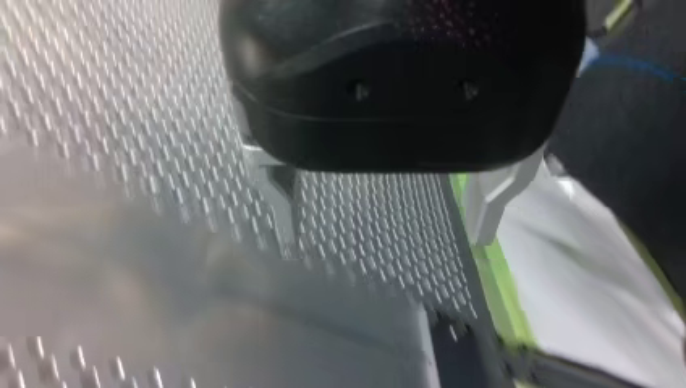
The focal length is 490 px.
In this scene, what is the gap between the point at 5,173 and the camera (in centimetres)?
30.7

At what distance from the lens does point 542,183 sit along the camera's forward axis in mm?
850

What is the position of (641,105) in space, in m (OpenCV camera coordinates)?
(0.519, -0.184, 0.874)

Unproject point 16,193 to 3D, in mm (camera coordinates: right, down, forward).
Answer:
(-204, -10, 303)

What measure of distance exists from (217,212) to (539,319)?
1.134ft

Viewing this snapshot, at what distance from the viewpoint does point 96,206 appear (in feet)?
1.07

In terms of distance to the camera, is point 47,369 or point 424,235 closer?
point 47,369

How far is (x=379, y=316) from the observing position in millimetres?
393

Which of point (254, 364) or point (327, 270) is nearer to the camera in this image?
point (254, 364)

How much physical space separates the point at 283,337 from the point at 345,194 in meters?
0.19

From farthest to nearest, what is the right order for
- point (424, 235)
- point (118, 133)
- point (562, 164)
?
point (562, 164), point (424, 235), point (118, 133)

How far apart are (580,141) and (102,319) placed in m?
0.92

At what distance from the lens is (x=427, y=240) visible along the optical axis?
0.51m

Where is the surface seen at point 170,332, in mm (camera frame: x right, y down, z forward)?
(-106, 73, 293)

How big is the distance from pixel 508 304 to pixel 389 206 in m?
0.16

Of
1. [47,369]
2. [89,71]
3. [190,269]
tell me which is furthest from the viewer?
[89,71]

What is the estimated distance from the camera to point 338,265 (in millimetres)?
410

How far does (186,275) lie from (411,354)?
0.588 feet

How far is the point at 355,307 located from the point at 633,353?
381 mm

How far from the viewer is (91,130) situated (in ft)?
1.21

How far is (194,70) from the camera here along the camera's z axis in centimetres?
49.9

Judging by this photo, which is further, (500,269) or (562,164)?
(562,164)

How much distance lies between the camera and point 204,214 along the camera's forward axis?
37.2cm
